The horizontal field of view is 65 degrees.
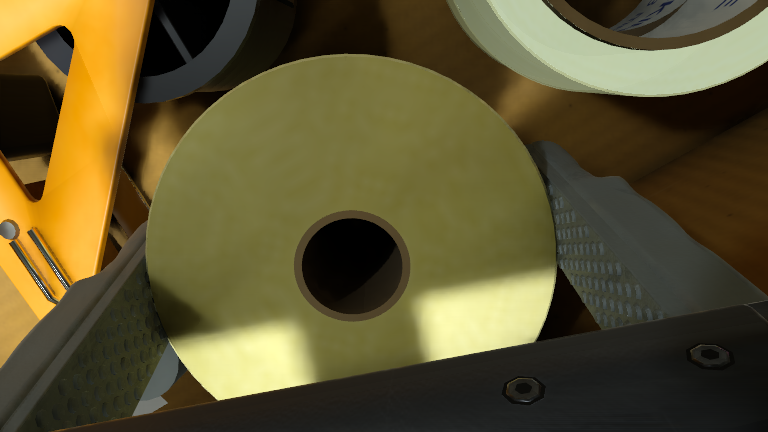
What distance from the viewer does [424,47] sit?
248mm

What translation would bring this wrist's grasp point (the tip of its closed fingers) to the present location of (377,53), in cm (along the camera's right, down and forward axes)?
(0.7, -6.7, 6.3)

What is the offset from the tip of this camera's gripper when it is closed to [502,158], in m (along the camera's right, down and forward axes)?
(0.038, -0.014, -0.039)

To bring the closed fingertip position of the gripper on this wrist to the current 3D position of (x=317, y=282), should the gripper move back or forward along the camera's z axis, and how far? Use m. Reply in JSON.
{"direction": "back", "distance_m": 0.021}

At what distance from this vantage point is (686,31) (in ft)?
0.552

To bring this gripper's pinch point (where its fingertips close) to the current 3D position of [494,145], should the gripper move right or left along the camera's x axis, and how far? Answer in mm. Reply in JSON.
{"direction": "right", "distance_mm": 36}

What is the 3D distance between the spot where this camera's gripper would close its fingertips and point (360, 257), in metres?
0.023

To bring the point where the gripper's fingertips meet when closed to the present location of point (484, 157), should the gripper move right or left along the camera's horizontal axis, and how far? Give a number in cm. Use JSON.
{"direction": "right", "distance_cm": 3.4}

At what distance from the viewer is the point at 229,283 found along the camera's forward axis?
153 millimetres

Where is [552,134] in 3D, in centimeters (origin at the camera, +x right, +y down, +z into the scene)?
(7.2, -3.5, 25.7)

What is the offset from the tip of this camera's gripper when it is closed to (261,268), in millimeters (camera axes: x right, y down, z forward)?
(-22, 13, -33)

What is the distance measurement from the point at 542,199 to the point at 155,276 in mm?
99

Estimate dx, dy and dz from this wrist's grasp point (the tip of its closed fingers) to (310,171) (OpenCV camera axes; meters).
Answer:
(-0.009, -0.011, -0.039)

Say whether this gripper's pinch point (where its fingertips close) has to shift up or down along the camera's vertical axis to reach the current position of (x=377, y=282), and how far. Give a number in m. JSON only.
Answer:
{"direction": "down", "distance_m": 0.019}

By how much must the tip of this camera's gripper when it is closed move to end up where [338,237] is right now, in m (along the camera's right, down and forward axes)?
(-0.007, 0.008, 0.033)

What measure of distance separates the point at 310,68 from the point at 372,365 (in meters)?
0.077

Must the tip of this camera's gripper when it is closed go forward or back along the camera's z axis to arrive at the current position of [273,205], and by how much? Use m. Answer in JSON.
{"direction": "back", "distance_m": 0.037}

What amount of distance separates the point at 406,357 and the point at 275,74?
0.258 feet

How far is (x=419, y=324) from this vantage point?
0.156m

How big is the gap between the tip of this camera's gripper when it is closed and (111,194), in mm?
79
